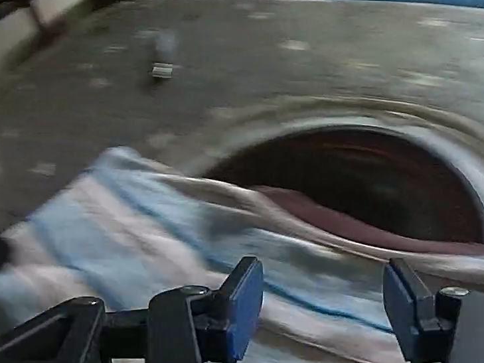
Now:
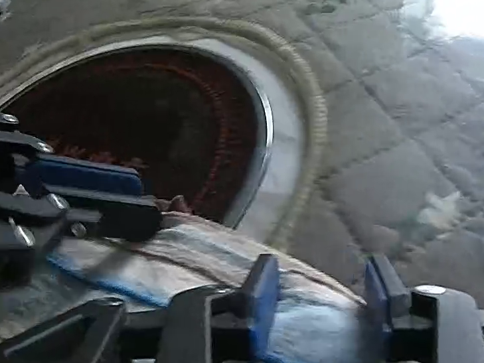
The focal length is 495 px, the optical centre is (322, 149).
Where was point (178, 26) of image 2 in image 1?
[381, 109]
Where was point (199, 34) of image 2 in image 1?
[407, 121]
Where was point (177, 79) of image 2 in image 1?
[396, 168]
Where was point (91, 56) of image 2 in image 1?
[293, 130]
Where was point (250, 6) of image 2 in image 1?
[450, 96]
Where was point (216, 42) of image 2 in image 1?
[427, 131]
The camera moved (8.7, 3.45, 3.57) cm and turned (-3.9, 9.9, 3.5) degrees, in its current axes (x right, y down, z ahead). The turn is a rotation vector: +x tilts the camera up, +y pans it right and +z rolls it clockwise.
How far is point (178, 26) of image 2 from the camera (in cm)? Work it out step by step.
In image 1: (381, 109)
Lens distortion: too large to triangulate
Depth by eye ≈ 36.3 cm
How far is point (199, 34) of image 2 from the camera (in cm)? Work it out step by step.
In image 1: (407, 121)
Lens distortion: too large to triangulate
Depth by eye ≈ 35.0 cm
